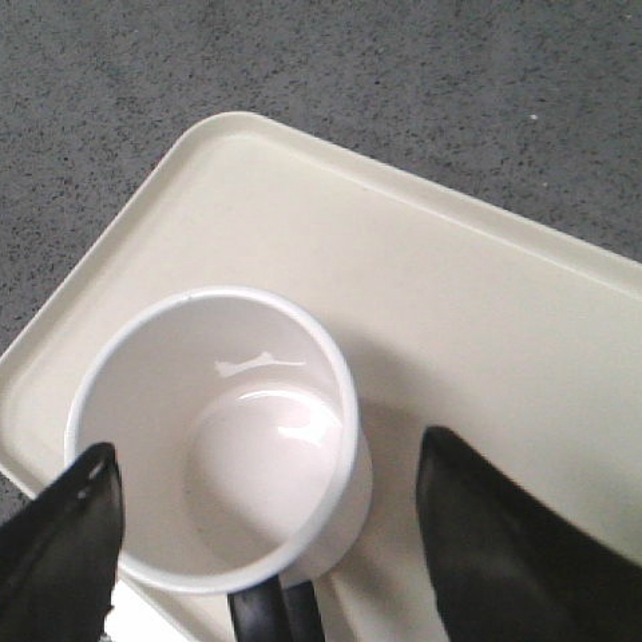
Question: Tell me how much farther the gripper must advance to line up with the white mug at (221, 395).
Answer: 140mm

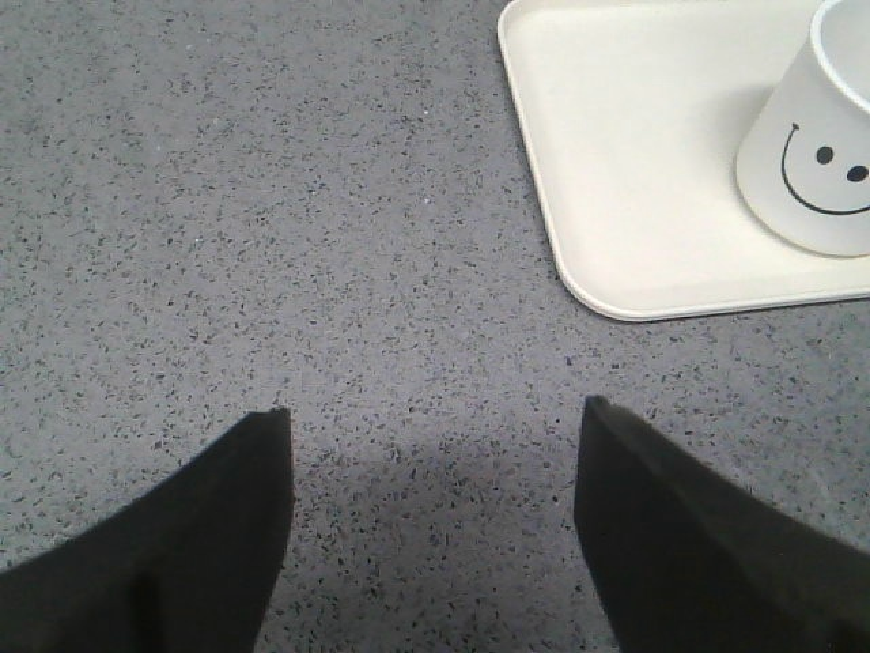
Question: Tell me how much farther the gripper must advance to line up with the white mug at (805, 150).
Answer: 202mm

